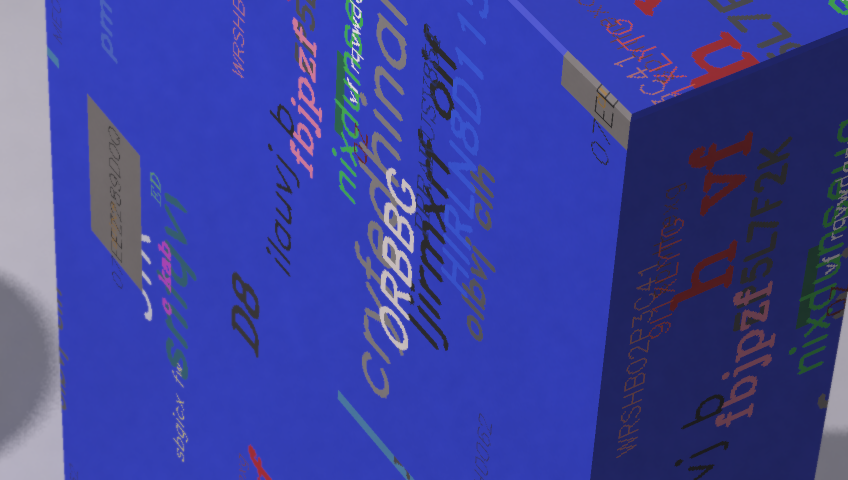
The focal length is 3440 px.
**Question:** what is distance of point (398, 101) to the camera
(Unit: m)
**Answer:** around 0.63 m

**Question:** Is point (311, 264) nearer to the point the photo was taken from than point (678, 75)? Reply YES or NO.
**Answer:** NO

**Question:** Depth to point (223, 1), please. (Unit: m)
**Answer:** around 0.68 m

